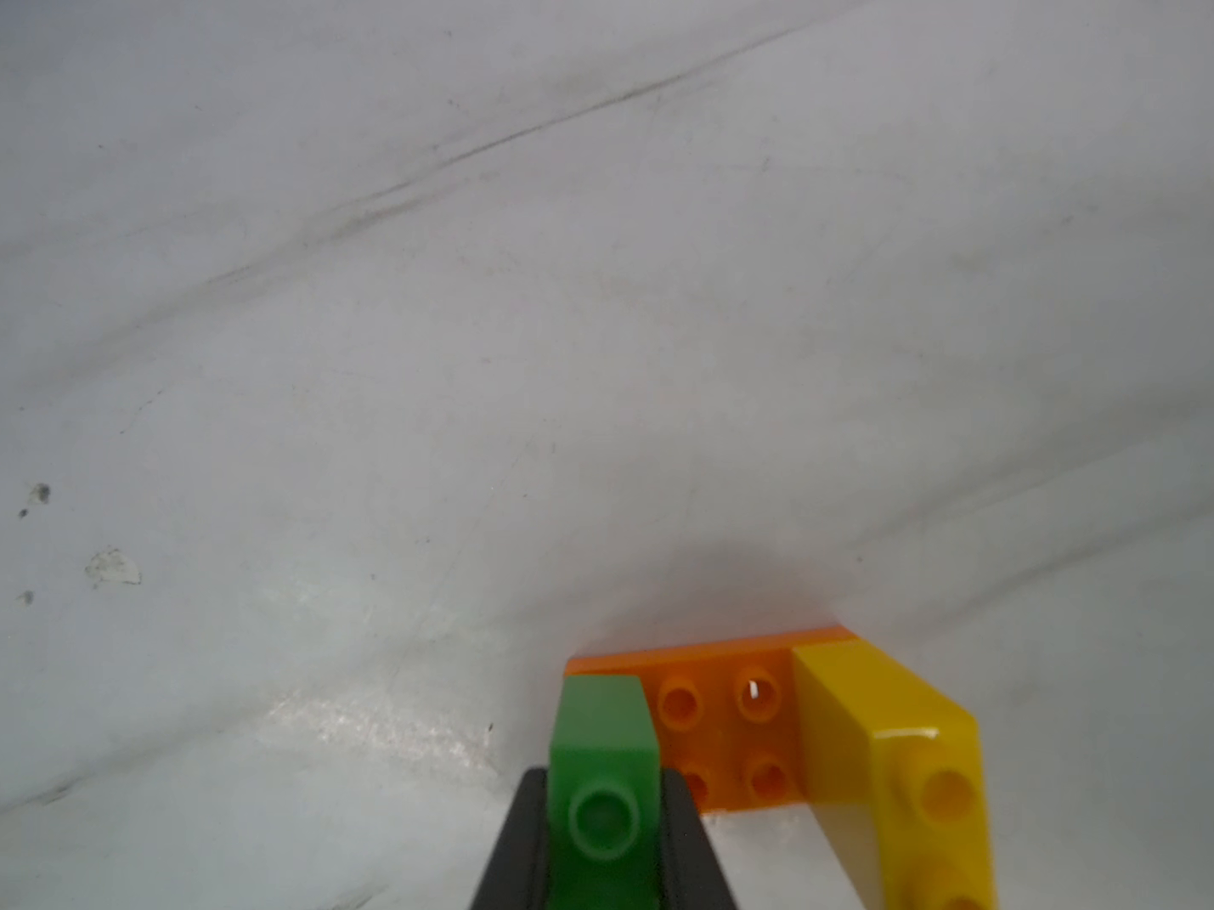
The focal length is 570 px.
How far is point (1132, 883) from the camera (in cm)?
12.8
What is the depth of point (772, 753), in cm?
11.6
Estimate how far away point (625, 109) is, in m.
0.131
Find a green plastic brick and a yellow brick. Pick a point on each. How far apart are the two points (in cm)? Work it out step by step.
Green plastic brick: pixel (605, 745), depth ≈ 7.8 cm
Yellow brick: pixel (888, 741), depth ≈ 8.2 cm
Gap across the image ≈ 4.1 cm
Depth gap = 8.2 - 7.8 = 0.4 cm
Straight-line distance = √(gap across the image² + depth gap²) = √(4.1² + 0.4²) = 4.1 cm
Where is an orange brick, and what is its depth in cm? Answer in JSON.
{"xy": [718, 688], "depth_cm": 11.7}
